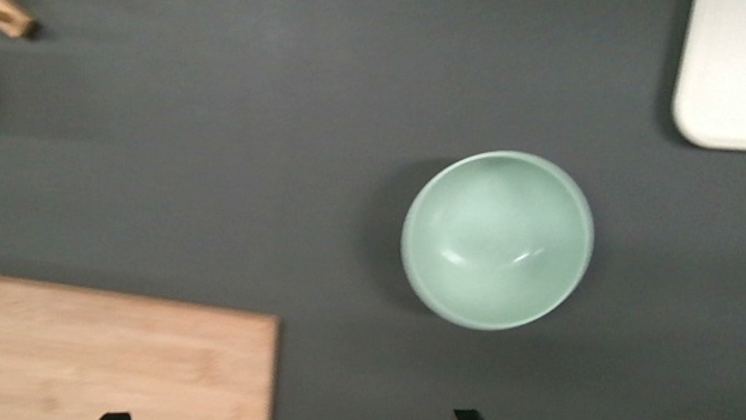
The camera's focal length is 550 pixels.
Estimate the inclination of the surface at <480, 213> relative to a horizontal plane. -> 3°
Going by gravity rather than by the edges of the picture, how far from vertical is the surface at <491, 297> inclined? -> 40°
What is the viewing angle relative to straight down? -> 10°
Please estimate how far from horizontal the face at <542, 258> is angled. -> 55°
